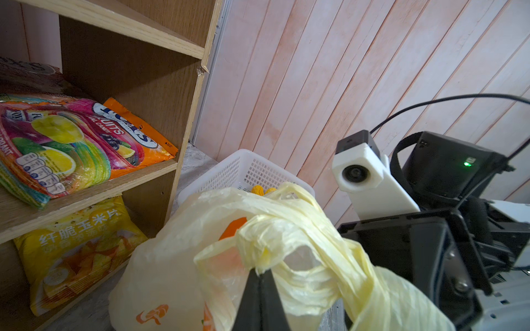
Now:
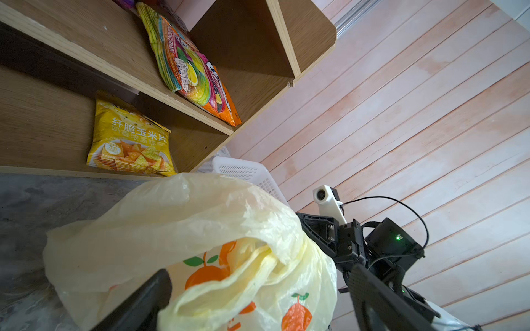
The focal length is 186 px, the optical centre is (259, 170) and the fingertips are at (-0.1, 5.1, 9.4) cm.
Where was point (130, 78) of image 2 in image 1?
out of view
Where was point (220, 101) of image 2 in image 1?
[132, 151]
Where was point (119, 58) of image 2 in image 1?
out of view
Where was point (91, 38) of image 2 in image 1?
out of view
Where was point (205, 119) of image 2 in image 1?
[127, 186]
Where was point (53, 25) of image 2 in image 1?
out of view
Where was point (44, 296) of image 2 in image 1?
out of view
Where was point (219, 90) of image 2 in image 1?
[121, 139]
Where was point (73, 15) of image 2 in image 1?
out of view
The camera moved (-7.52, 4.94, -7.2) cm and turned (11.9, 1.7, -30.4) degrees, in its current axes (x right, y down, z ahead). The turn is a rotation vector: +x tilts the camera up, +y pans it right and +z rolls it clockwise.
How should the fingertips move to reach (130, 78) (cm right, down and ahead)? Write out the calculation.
In image 1: out of view, so can't triangulate
Estimated depth ≈ 17.5 cm
Right of the camera ≈ -12.2 cm
Down from the camera ≈ -8.1 cm
From the fingertips = (right, down, depth) - fingertips = (-12.2, -8.1, 17.5) - (-0.1, 5.1, 9.4) = (-12.1, -13.2, 8.1) cm
Between the fingers? no
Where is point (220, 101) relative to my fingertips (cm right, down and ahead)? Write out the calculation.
In image 1: (132, 151)
Lens distortion: small
Without the rotation = (132, 151) rotated by (-11.9, -1.7, 30.4) degrees = (146, 126)
Shift in x = 146 - 220 = -74 px
Pixels from centre = 146 - 259 = -113 px
Depth = (focal length * move right - pixels from centre * move ahead) / shift = (186 * (-7.52) - (-113) * (-7.2)) / (-74) = (-1398.72 - 813.6) / (-74) = -2212.32 / (-74) = 29.9 cm
Right of the camera ≈ -6.2 cm
Down from the camera ≈ -10.4 cm
From the fingertips = (right, down, depth) - fingertips = (-6.2, -10.4, 29.9) - (-0.1, 5.1, 9.4) = (-6.1, -15.5, 20.5) cm
Between the fingers? no
